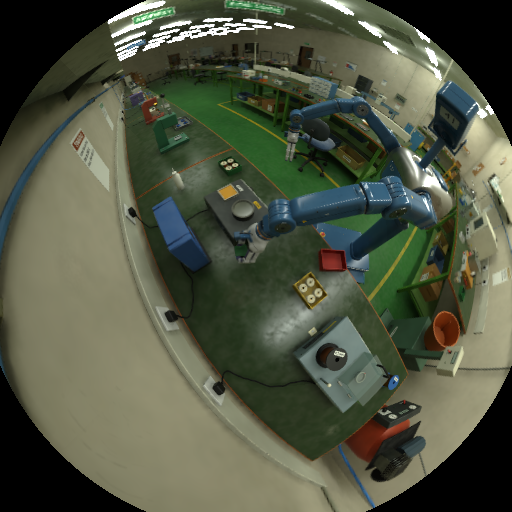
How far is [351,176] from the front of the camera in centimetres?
202.5

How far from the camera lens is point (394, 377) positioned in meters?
0.45

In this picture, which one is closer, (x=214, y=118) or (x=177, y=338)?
(x=177, y=338)

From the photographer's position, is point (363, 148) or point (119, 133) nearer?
point (119, 133)

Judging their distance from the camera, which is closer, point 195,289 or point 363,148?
point 195,289

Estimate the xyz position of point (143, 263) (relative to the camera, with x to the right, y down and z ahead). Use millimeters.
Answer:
(-413, 28, 521)

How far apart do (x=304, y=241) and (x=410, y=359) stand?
4.637 feet

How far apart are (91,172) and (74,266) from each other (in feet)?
1.48

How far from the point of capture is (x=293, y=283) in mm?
670

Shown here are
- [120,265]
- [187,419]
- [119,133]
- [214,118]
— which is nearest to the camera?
[187,419]

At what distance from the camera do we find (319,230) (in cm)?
137.1

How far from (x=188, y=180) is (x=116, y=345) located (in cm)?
88.5

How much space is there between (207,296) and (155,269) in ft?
0.93

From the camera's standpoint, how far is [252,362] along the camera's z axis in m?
0.56

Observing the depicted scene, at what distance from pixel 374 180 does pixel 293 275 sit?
2.60 m

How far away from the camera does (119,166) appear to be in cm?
66.0

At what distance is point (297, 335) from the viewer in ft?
1.97

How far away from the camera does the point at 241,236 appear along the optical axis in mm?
477

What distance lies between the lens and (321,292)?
62.8 cm

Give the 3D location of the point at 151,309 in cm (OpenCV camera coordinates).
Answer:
(-30.4, 15.5, 40.5)

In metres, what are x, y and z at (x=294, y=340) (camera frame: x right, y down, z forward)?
(0.152, 0.333, 0.592)

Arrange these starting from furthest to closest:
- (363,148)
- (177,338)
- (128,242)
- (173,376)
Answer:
(363,148)
(128,242)
(177,338)
(173,376)

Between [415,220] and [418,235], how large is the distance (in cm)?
248.2
